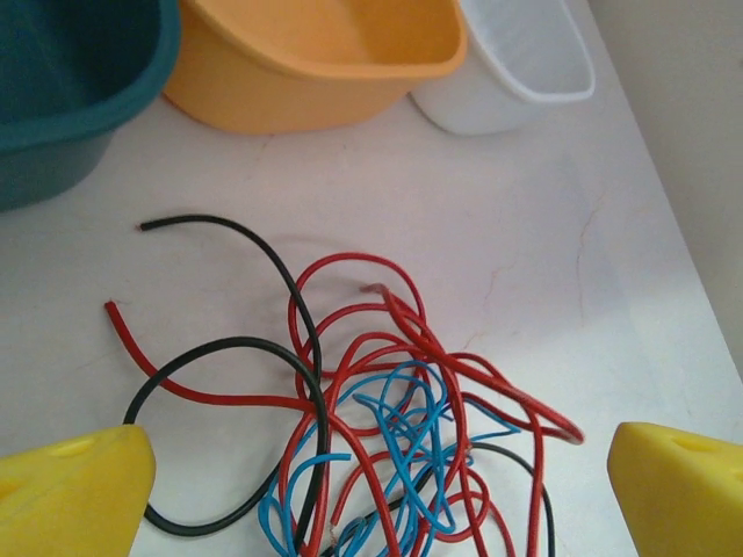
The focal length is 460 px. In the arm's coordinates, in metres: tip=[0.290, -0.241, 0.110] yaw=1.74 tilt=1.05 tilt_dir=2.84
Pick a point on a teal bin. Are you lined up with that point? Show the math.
Teal bin: at (84, 63)
Going straight down, the gripper lands at: (215, 466)
Gap right in the image: about -0.074 m
Gap up in the image: about 0.133 m
Image right, in the arm's axes = (cos(yaw), sin(yaw)) = (cos(1.74), sin(1.74)) = (-0.168, 0.986)
Image up, in the arm's axes = (-sin(yaw), cos(yaw)) = (-0.986, -0.168)
Move = gap right * image right + gap up * image up = -0.074 * (-0.168, 0.986) + 0.133 * (-0.986, -0.168) = (-0.119, -0.095) m
Target = tip + move = (0.290, -0.241) + (-0.119, -0.095) = (0.171, -0.336) m
Distance to move = sqrt((-0.119)^2 + (-0.095)^2) = 0.152 m
Lined up (within 0.02 m)? 0.152 >= 0.02, so no
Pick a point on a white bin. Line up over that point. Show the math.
White bin: at (527, 64)
Going straight down, the gripper lands at: (215, 466)
Gap right in the image: about 0.203 m
Gap up in the image: about 0.309 m
Image right, in the arm's axes = (cos(yaw), sin(yaw)) = (cos(1.74), sin(1.74)) = (-0.168, 0.986)
Image up, in the arm's axes = (-sin(yaw), cos(yaw)) = (-0.986, -0.168)
Move = gap right * image right + gap up * image up = 0.203 * (-0.168, 0.986) + 0.309 * (-0.986, -0.168) = (-0.339, 0.148) m
Target = tip + move = (0.290, -0.241) + (-0.339, 0.148) = (-0.049, -0.093) m
Distance to move = sqrt((-0.339)^2 + 0.148^2) = 0.370 m
Lined up before the move (within 0.02 m)? 0.370 >= 0.02, so no
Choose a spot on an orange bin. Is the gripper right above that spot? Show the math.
Orange bin: at (267, 66)
Going straight down, the gripper lands at: (215, 466)
Gap right in the image: about -0.023 m, after correcting for the viewing angle (in raw pixels, the point is right of the landing spot)
Gap up in the image: about 0.124 m
Image right, in the arm's axes = (cos(yaw), sin(yaw)) = (cos(1.74), sin(1.74)) = (-0.168, 0.986)
Image up, in the arm's axes = (-sin(yaw), cos(yaw)) = (-0.986, -0.168)
Move = gap right * image right + gap up * image up = -0.023 * (-0.168, 0.986) + 0.124 * (-0.986, -0.168) = (-0.118, -0.044) m
Target = tip + move = (0.290, -0.241) + (-0.118, -0.044) = (0.172, -0.285) m
Distance to move = sqrt((-0.118)^2 + (-0.044)^2) = 0.126 m
Lined up (within 0.02 m)? 0.126 >= 0.02, so no
